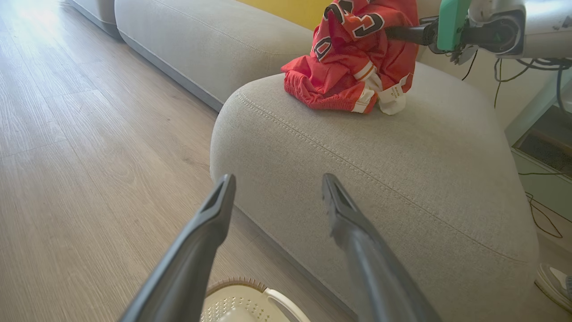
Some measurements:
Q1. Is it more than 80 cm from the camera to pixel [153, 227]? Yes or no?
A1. No.

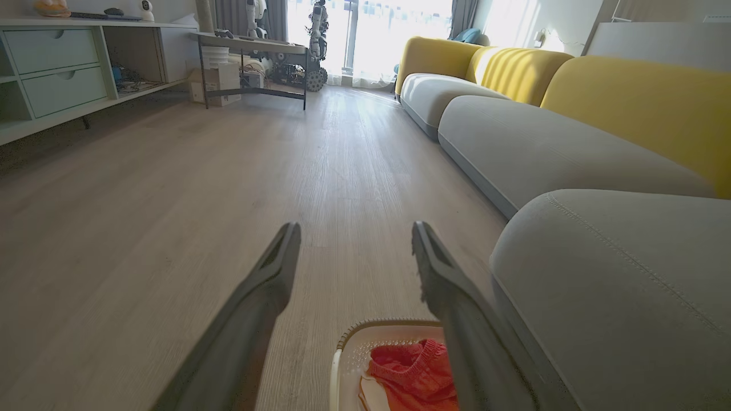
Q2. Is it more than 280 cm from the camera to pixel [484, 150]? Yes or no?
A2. No.

